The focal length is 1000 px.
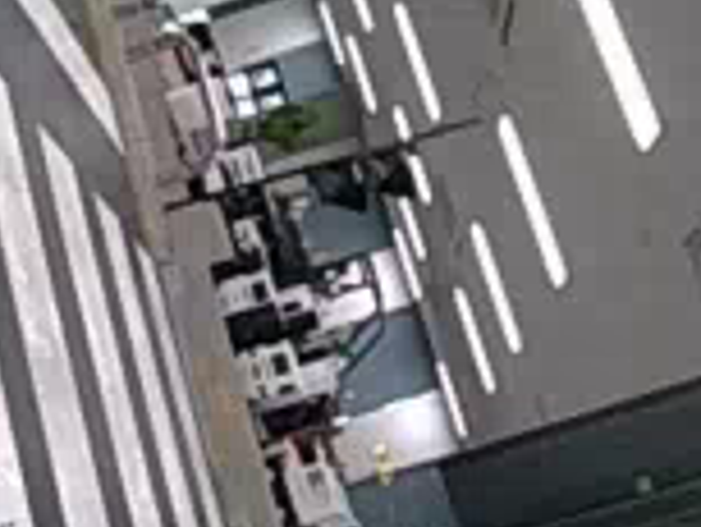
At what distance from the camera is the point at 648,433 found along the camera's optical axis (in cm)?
175.1

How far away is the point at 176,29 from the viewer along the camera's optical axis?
7.541m

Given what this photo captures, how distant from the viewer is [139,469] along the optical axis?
449.3cm

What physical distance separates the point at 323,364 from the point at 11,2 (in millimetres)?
4455

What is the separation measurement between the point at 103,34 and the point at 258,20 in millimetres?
1423

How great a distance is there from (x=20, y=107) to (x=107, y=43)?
9.230 ft

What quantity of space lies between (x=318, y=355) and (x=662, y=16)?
191.75 inches

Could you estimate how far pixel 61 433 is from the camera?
137.34 inches

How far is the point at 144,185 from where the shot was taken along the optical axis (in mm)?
6959

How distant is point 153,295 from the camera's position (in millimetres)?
6435

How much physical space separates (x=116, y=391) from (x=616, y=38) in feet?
9.118

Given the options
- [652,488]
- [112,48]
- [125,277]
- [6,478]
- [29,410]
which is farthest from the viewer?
[112,48]

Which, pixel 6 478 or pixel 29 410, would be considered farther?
pixel 29 410

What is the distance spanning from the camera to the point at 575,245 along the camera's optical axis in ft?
20.478

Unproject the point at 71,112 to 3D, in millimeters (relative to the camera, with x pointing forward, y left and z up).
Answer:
(5603, 1598, 860)

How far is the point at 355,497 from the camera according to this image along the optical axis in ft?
28.680

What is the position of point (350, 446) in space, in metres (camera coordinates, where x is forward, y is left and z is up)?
(8.750, 0.019, -1.624)

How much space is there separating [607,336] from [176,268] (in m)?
3.090

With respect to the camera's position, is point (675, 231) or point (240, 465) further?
point (240, 465)

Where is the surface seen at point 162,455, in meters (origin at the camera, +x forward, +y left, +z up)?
(5.163, 1.004, -1.025)

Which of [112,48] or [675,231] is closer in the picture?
[675,231]

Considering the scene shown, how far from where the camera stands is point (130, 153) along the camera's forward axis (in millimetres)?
6991

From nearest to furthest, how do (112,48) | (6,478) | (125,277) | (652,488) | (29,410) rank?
(652,488) → (6,478) → (29,410) → (125,277) → (112,48)
